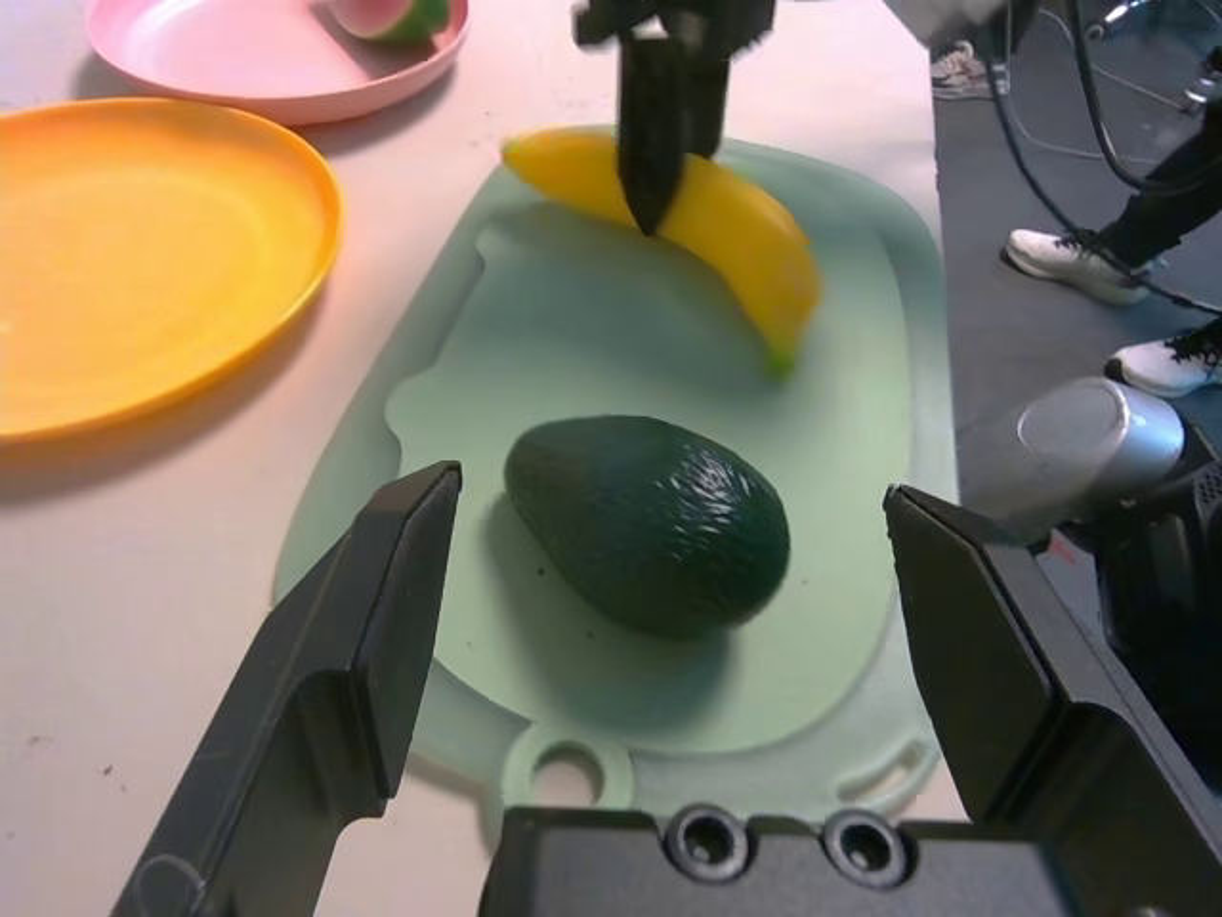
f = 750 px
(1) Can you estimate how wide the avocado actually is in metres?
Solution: It measures about 0.051m.
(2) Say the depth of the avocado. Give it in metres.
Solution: It's 0.177m away.
